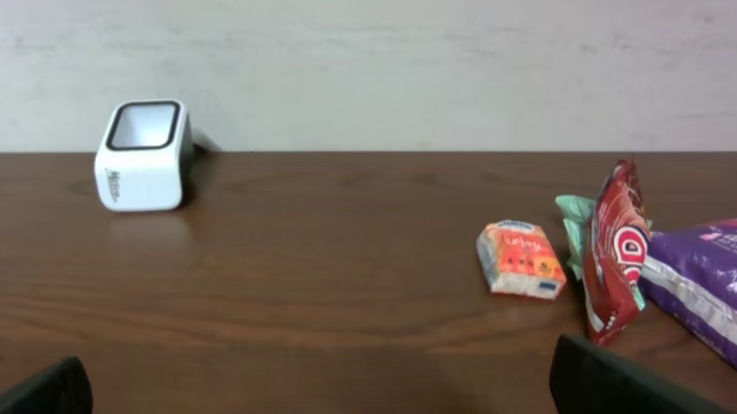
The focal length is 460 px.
> Give the horizontal offset in the image from the fingertips to the purple liner pack. A rough figure will do.
right by 26 centimetres
> how far in front of the tool tip is the purple liner pack, along the approach
A rough figure will do.
19 centimetres
